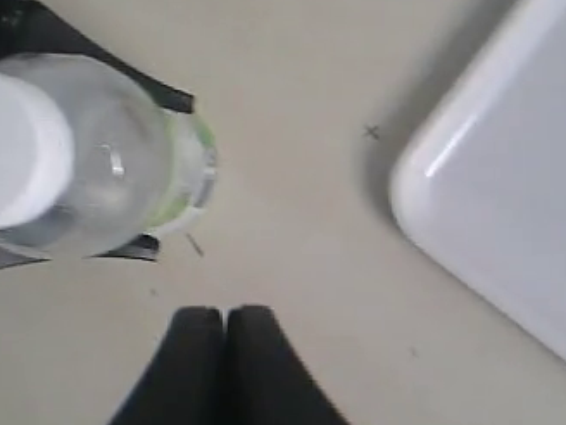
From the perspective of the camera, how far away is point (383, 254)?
414 mm

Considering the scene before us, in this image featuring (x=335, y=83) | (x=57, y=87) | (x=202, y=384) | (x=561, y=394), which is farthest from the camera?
(x=335, y=83)

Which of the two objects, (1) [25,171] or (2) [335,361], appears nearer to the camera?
(1) [25,171]

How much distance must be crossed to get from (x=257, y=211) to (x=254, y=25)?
9.8 cm

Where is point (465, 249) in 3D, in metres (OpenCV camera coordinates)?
(0.084, 0.017, 0.405)

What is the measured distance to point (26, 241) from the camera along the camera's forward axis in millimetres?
242

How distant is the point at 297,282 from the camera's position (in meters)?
0.42

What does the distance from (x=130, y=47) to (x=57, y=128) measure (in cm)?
24.1

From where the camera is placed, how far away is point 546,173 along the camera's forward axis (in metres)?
0.40

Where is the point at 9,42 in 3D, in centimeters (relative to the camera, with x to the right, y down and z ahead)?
(-10.3, -6.4, 31.1)

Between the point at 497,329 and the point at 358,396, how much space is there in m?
0.07

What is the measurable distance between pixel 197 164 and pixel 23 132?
0.534ft

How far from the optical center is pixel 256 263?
1.394 ft

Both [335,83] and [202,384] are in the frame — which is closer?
[202,384]

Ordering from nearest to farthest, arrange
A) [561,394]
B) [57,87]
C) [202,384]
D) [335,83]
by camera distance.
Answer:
[202,384] → [57,87] → [561,394] → [335,83]

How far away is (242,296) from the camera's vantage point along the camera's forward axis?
42.4 cm

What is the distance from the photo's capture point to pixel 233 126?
43.5 centimetres

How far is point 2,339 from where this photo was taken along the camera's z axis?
0.44 m

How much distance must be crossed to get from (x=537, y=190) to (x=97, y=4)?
0.25 m

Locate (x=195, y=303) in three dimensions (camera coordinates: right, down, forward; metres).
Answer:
(-0.044, 0.045, 0.428)

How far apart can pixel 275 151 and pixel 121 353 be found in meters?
0.13

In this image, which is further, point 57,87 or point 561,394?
point 561,394

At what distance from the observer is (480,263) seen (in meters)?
0.40
